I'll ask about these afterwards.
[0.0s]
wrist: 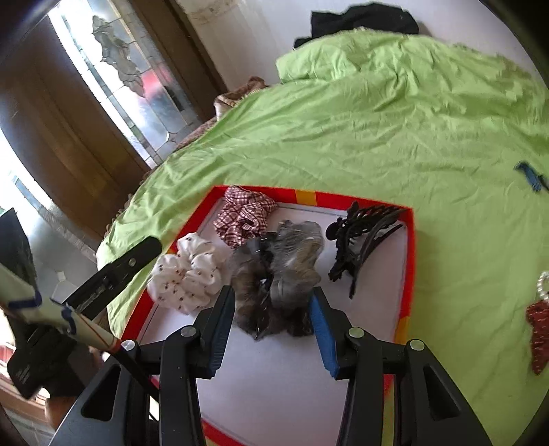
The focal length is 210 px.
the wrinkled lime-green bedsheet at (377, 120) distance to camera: 321 mm
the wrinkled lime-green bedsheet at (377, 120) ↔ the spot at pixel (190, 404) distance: 450 mm
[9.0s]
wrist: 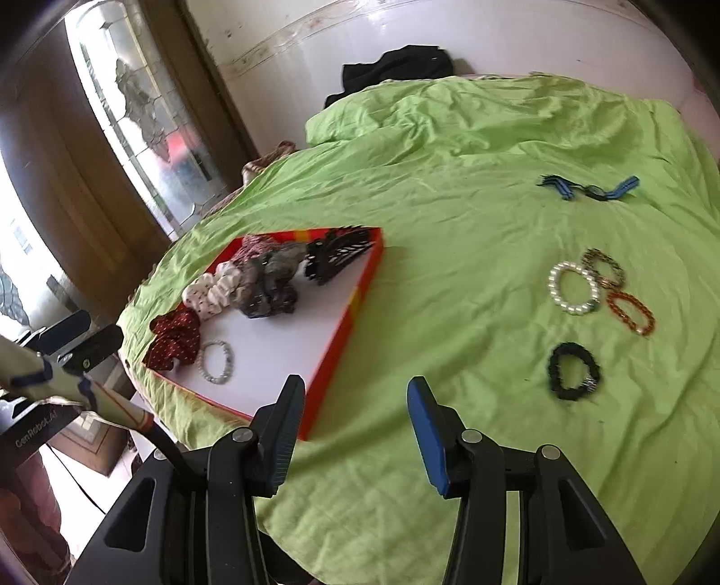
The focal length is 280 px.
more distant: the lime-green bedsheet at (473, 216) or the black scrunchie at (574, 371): The lime-green bedsheet
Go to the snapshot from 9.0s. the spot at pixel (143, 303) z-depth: 459 mm
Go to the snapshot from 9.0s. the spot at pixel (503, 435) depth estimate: 164 mm
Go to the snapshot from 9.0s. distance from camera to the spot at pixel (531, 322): 221 mm
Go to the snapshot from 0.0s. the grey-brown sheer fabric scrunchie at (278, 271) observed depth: 132 mm
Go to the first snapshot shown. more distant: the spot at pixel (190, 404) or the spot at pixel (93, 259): The spot at pixel (93, 259)
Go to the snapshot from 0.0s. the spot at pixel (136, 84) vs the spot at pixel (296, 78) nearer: The spot at pixel (296, 78)
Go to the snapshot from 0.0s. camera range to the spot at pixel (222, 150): 401 mm
